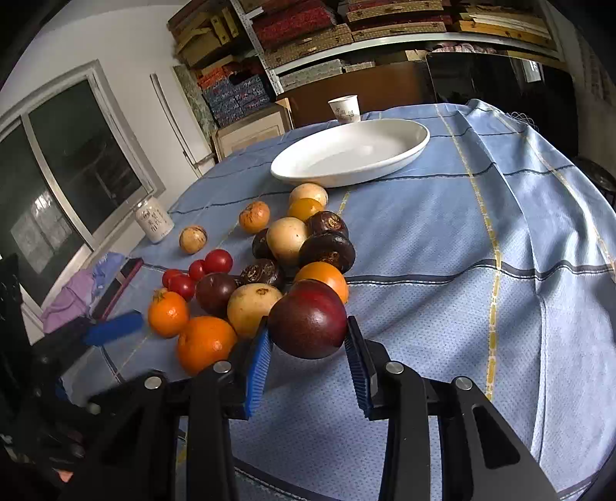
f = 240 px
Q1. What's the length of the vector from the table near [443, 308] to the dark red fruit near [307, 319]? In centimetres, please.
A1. Around 9.0 cm.

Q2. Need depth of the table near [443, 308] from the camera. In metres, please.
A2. It's about 0.131 m away.

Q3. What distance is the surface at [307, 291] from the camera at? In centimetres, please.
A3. 11.3 cm or so.

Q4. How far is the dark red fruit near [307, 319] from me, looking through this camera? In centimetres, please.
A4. About 10.2 cm.

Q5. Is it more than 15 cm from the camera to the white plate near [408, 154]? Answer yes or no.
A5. yes

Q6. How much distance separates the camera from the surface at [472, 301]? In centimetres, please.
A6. Estimated at 12.6 cm.

